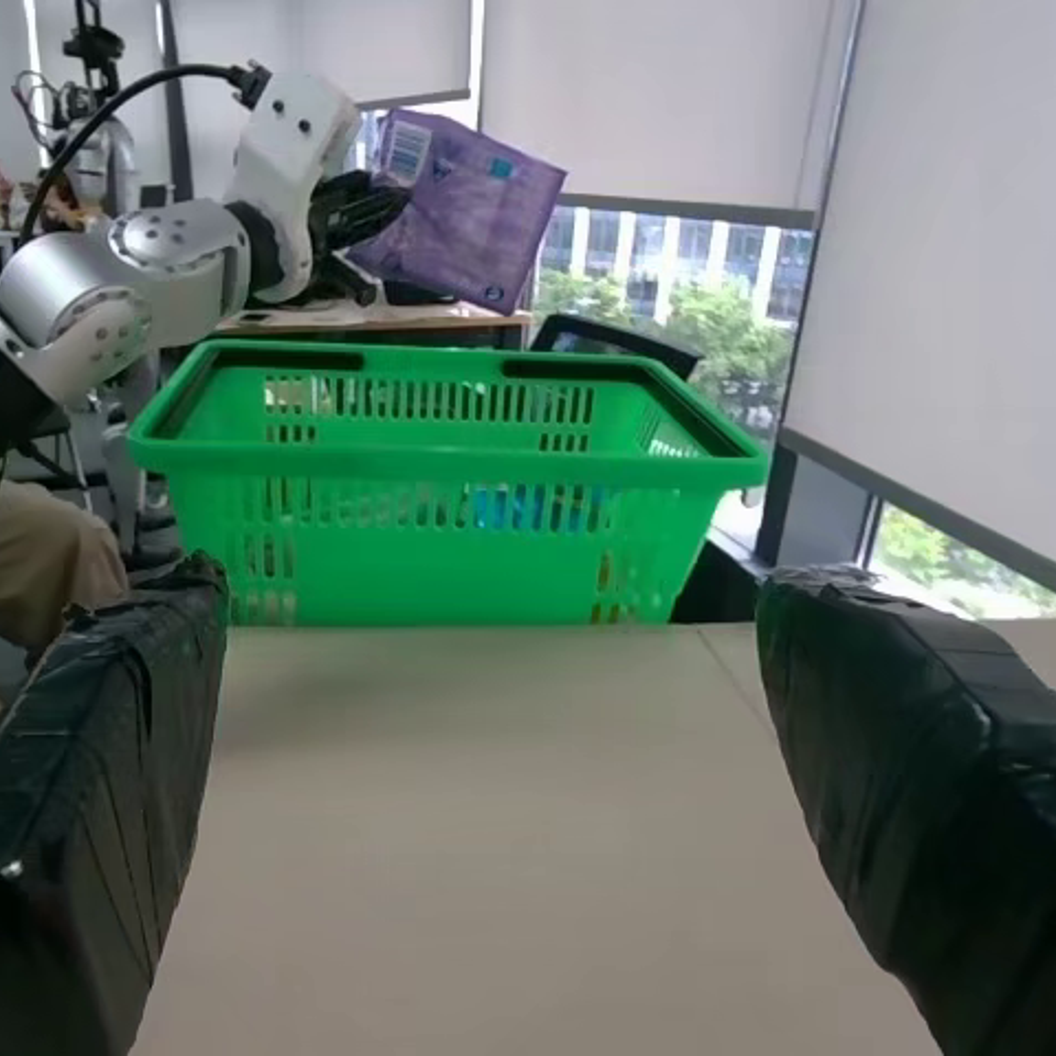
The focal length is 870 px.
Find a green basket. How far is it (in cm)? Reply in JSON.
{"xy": [315, 522], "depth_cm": 54.3}
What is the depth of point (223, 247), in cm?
38.9
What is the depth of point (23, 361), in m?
0.36
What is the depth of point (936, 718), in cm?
6.8
